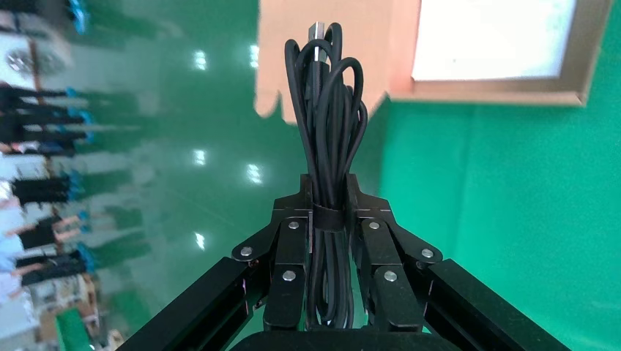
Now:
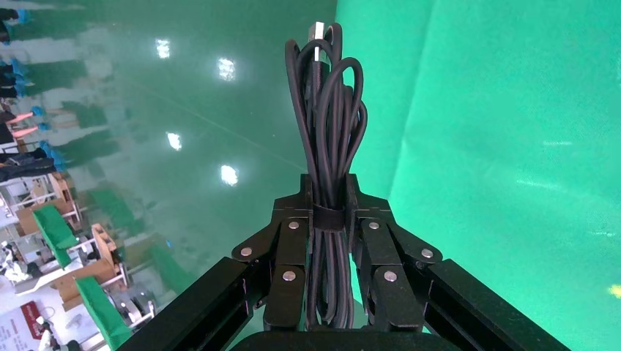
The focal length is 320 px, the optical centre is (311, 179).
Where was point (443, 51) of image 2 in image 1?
[453, 190]
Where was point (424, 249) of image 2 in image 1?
on the gripper
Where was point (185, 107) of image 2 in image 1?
[218, 215]
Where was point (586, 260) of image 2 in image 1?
out of view
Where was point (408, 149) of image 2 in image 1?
hidden
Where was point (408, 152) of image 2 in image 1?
hidden
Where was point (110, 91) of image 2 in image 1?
[148, 196]
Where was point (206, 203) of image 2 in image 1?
hidden
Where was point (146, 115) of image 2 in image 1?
[180, 220]
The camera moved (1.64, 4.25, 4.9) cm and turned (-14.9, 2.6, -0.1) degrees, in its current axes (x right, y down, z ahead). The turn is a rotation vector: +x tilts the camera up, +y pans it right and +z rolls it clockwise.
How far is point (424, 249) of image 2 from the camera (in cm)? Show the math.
In image 1: it moves with the camera, so can't triangulate
Estimated depth ≈ 11.1 cm
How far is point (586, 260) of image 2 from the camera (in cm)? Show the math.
In image 1: out of view, so can't triangulate
Estimated depth ≈ 29.1 cm
